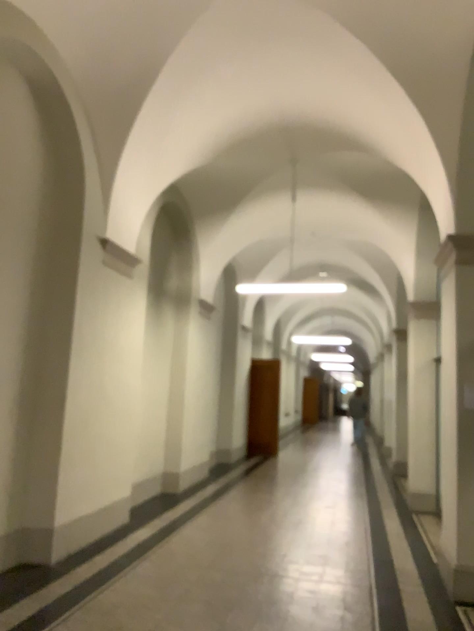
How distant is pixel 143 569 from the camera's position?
461 centimetres

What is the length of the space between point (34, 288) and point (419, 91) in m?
3.84

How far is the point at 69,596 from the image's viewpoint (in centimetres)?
397

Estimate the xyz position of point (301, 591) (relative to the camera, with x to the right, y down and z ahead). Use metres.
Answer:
(0.51, 2.23, 4.32)

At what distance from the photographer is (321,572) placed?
15.5 feet

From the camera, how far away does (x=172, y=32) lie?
16.0 ft

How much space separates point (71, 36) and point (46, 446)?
3510 mm

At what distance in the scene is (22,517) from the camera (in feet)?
15.1

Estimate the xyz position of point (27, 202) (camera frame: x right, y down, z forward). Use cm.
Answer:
(-185, -98, 474)

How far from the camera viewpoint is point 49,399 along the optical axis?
4828mm

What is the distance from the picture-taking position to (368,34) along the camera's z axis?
4555 millimetres

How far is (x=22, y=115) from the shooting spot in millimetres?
4621

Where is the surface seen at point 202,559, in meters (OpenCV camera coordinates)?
(-0.32, 2.24, 4.91)

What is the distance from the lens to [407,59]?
4.50 meters

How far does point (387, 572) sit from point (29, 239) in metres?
4.30
